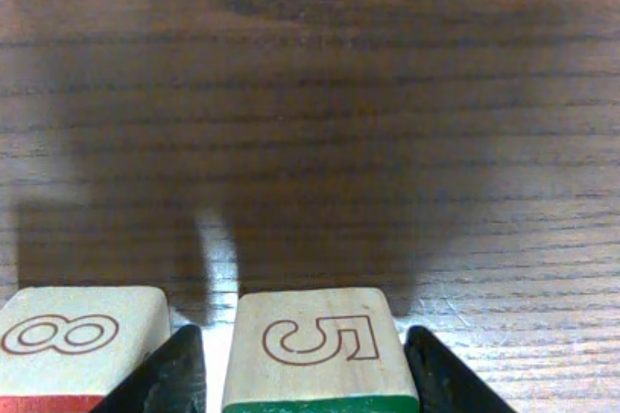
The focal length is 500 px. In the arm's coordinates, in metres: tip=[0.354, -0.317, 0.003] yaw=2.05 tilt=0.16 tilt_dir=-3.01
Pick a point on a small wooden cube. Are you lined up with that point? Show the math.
Small wooden cube: at (319, 390)
Where the gripper would land: (293, 355)
Error right in the image: about 0.003 m
Error up in the image: about 0.008 m (measured in the arm's xy plane; from this camera angle, the point appears below the landing spot)
Image right, in the arm's axes = (cos(yaw), sin(yaw)) = (cos(2.05), sin(2.05)) = (-0.461, 0.887)
Image up, in the arm's axes = (-sin(yaw), cos(yaw)) = (-0.887, -0.461)
Move = error right * image right + error up * image up = 0.003 * (-0.461, 0.887) + 0.008 * (-0.887, -0.461) = (-0.008, -0.001) m
Target = tip + move = (0.354, -0.317) + (-0.008, -0.001) = (0.346, -0.318) m
Distance to move = sqrt((-0.008)^2 + (-0.001)^2) = 0.008 m
Lined up (within 0.02 m)? 0.008 < 0.02, so yes
